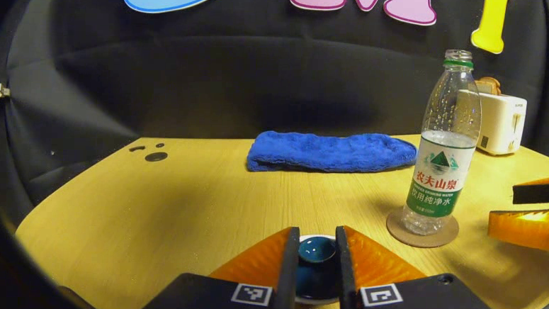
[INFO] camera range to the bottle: 15 centimetres.
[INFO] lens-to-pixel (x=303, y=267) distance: 11 centimetres.
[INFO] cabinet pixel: Can't see any cabinet.
